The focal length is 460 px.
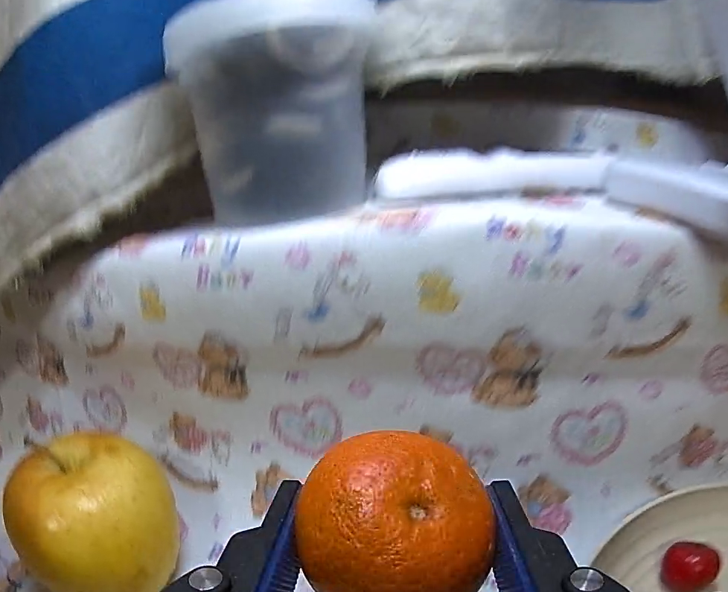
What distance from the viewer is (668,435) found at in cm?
17.4

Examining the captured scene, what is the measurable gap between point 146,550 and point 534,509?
7.09 inches

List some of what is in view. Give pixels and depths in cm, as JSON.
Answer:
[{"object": "bear-print cloth", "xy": [470, 331], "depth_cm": 18.1}, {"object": "cream plate", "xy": [632, 540], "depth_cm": 15.4}]

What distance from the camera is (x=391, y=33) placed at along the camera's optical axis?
0.206 m

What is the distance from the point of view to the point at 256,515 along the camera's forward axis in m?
0.214

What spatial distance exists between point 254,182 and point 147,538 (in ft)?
0.529

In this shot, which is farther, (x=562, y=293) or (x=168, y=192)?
(x=168, y=192)

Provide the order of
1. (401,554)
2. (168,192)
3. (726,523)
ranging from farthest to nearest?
(168,192)
(726,523)
(401,554)

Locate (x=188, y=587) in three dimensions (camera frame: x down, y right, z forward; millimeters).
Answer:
(52, -34, 67)

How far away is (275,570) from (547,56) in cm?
24.9

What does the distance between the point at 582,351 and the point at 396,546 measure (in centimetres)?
12.8

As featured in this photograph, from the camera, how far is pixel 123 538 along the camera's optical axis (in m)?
0.149

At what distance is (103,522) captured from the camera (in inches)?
5.74

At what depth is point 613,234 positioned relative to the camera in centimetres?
16.4

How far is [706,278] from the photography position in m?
0.155

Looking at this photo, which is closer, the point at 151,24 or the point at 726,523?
the point at 726,523

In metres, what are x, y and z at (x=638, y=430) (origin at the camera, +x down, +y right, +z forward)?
(0.058, 0.127, 0.177)

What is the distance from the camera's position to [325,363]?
199mm
